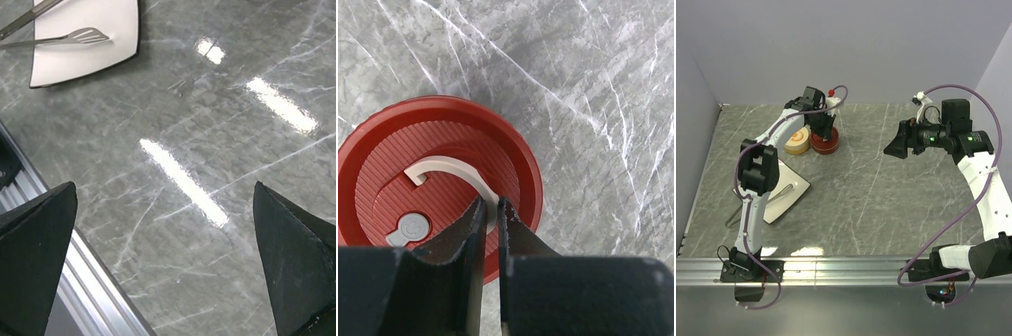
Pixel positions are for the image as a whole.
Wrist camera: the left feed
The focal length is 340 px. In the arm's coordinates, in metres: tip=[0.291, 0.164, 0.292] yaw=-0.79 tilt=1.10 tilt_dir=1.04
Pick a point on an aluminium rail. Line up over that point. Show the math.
Aluminium rail: at (90, 291)
Where the gripper would land: (280, 200)
Offset right in the image ~ -0.277 m
Offset up in the image ~ -0.131 m
Image right, in the arm's axes = (cos(yaw), sin(yaw)) = (cos(-0.79), sin(-0.79)) = (0.704, -0.710)
Image up, in the arm's axes = (-sin(yaw), cos(yaw)) = (0.710, 0.704)
Move = offset right * image right + offset up * image up = -0.277 * (0.704, -0.710) + (-0.131) * (0.710, 0.704) = (-0.288, 0.104) m
New position = tip + move = (0.291, 0.164) + (-0.288, 0.104) = (0.003, 0.268) m
Distance to move = sqrt((-0.288)**2 + 0.104**2) = 0.306 m
Lined up already (within 0.02 m)? 0.306 >= 0.02, so no
